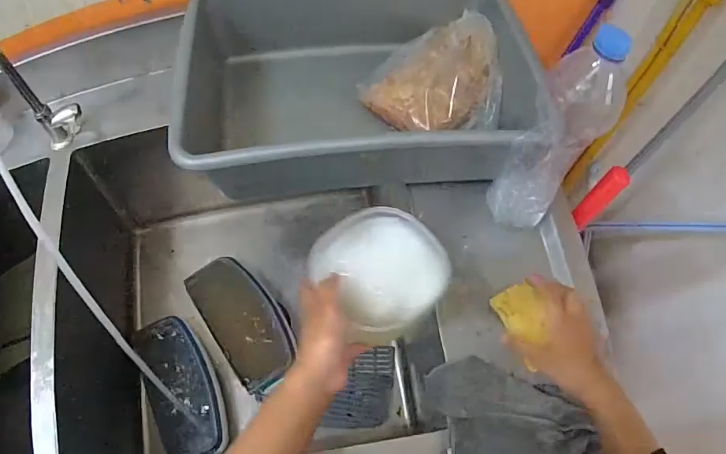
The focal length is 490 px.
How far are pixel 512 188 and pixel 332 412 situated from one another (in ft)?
1.632

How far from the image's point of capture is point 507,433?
497 mm

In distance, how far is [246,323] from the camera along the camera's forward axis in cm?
82.3

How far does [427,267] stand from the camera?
0.519 m

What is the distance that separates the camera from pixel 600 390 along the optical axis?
409 mm

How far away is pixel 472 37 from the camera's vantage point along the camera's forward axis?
2.223 ft

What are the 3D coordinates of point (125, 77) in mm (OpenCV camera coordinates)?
(-393, -272, 727)

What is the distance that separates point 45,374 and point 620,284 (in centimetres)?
118.6

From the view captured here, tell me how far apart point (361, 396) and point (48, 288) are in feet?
1.804

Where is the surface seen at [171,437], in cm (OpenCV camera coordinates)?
(-32.2, 34.0, 70.2)

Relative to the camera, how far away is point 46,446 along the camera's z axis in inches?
18.40

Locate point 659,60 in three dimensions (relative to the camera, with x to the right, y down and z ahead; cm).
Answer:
(51.7, -32.3, 70.7)

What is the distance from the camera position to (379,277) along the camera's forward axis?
517mm

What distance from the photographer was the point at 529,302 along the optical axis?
1.834 ft

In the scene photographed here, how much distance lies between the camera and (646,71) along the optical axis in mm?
729
